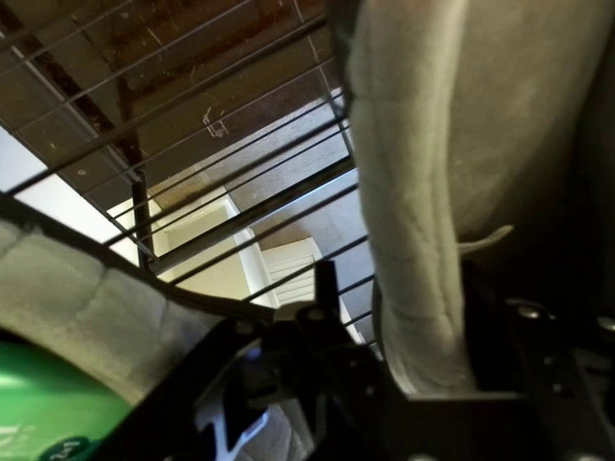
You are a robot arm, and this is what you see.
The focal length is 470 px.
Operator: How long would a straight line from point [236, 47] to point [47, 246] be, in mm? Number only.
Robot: 382
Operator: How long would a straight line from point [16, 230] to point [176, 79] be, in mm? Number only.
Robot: 382
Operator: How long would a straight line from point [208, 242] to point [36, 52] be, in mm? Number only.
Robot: 210
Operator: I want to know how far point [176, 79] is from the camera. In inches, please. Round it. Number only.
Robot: 18
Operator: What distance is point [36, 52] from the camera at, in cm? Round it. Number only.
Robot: 39
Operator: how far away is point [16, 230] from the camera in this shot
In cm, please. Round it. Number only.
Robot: 10
